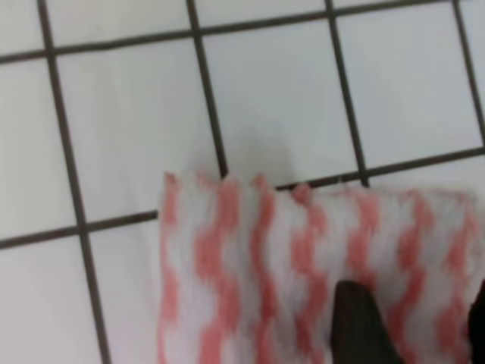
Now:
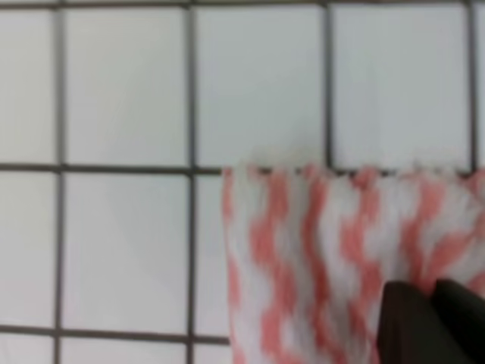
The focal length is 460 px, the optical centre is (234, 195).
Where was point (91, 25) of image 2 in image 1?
out of view
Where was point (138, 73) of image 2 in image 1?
out of view
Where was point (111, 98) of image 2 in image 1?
out of view
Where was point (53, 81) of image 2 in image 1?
out of view
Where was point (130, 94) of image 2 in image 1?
out of view
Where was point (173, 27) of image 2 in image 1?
out of view
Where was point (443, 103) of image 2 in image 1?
[174, 134]
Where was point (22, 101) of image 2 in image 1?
out of view
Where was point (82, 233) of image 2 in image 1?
out of view
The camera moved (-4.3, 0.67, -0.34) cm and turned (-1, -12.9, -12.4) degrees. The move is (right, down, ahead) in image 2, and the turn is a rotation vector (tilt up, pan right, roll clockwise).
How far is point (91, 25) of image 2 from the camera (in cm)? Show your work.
Match in image 1: out of view, so can't triangulate
Depth by eye ≈ 13.8 cm
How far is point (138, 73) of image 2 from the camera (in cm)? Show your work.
Match in image 1: out of view, so can't triangulate
Depth by eye ≈ 13.7 cm
